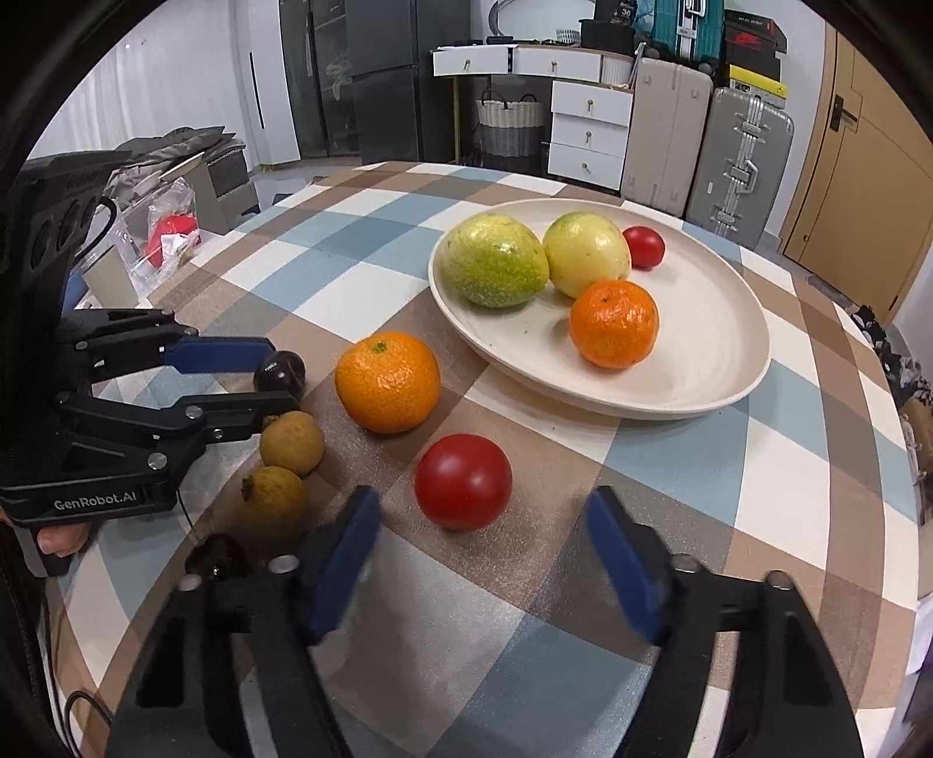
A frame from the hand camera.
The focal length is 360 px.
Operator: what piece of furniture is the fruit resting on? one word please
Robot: table
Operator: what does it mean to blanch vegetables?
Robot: boil briefly, then chill in ice water
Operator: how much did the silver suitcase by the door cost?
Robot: can't tell from the photo
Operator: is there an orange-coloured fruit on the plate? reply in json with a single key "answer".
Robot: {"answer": "yes"}
Operator: For a two-finger grasp, how wide is the red tomato at pixel column 464, row 481? A rough figure will do.
Robot: 3 centimetres.
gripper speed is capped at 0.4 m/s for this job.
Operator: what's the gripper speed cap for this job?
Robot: the gripper speed is capped at 0.4 m/s.
